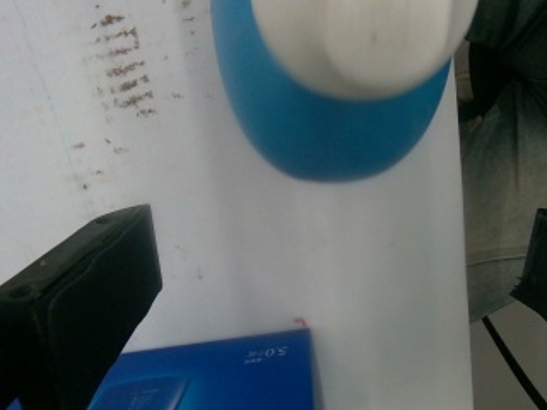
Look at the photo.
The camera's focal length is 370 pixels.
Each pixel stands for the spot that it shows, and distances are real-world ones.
For the log: distance between the spot at (217, 142) and the spot at (88, 33)? -> 118 millimetres.
For the log: distance between the spot at (327, 292) and the spot at (488, 156)? -> 258 millimetres.
For the log: distance between the spot at (433, 354) and the spot at (438, 200)? -> 141 millimetres.
180 millimetres: is the spot at (488, 156) farther than that from the camera? -> Yes.
Which is at less depth: the spot at (170, 292) or the spot at (88, 33)? -> The spot at (88, 33).
What's the distance to the spot at (217, 142) from the camera position? -> 285 millimetres.
what depth is the spot at (327, 292) at -> 310 millimetres.
what depth is the spot at (433, 354) at -> 319 millimetres.
